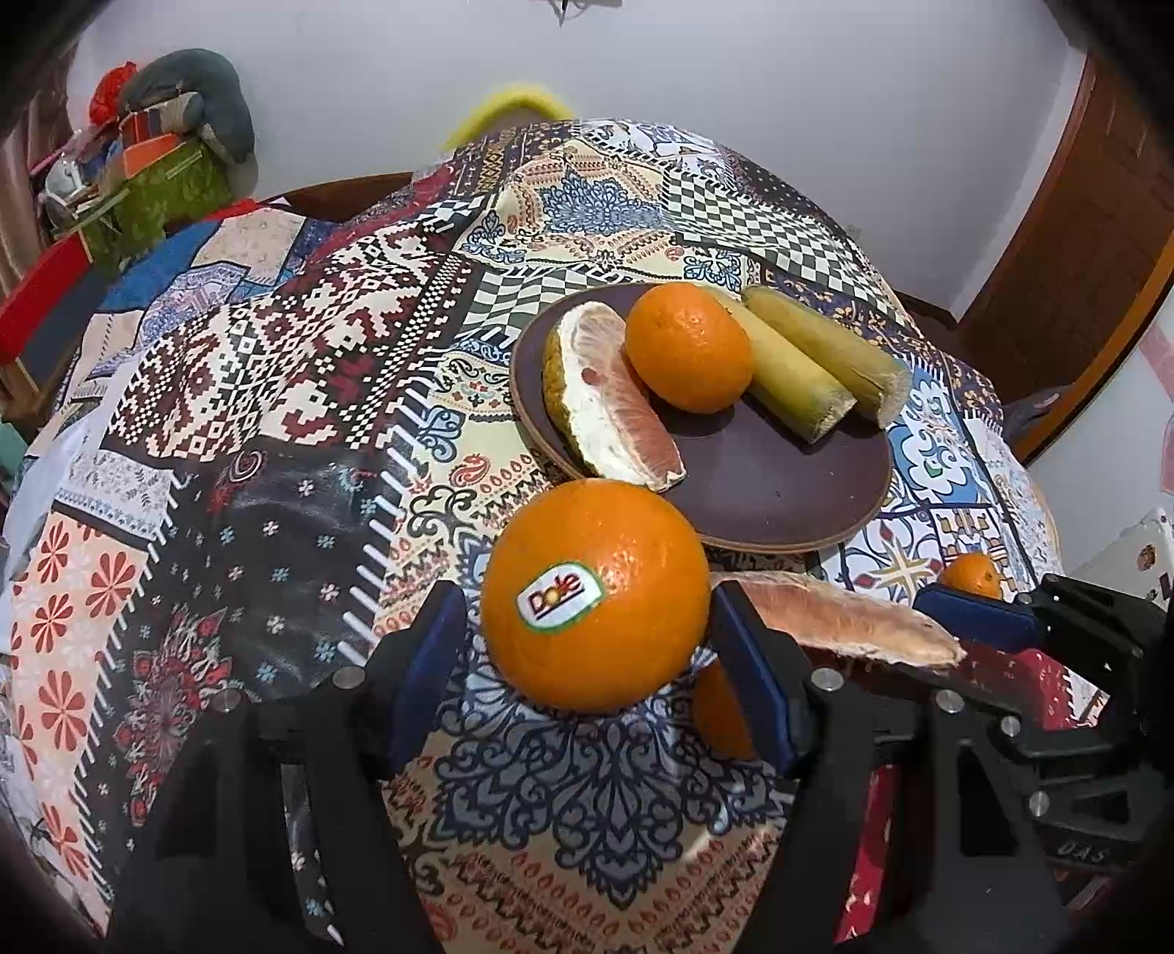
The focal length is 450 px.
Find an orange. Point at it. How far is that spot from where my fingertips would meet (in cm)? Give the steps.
Where the fingertips would meet: pixel (587, 591), depth ≈ 13.1 cm
Orange: pixel (596, 574), depth ≈ 9.8 cm
Ahead = object depth - fingertip depth = 9.8 - 13.1 = -3.3 cm
Right of the fingertips ≈ 0.2 cm
Down from the fingertips ≈ -1.2 cm
Straight-line distance = √(ahead² + right² + down²) = √((-3.3)² + 0.2² + (-1.2)²) = 3.5 cm
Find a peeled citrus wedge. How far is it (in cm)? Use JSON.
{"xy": [593, 392], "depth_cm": 17.2}
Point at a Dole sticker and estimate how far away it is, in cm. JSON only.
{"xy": [564, 591], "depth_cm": 9.7}
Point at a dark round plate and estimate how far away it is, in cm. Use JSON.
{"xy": [764, 492], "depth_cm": 18.5}
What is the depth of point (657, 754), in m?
0.118
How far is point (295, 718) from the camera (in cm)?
6.0
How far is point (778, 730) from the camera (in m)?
0.064
